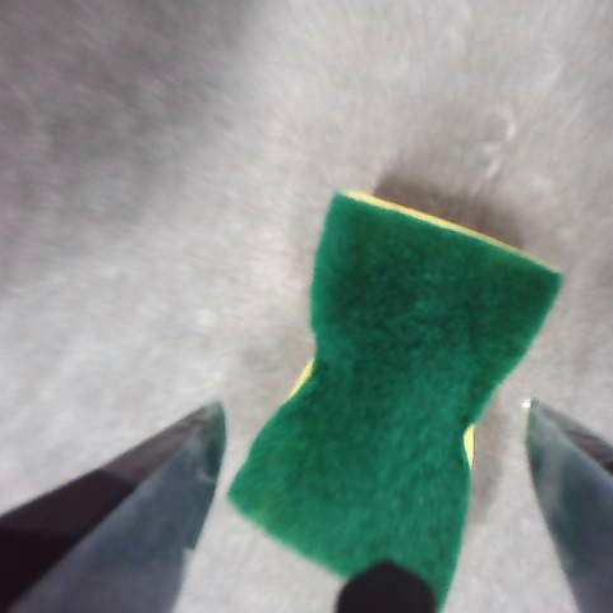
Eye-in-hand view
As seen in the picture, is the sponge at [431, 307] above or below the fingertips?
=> Above
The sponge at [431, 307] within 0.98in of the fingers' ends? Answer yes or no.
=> No
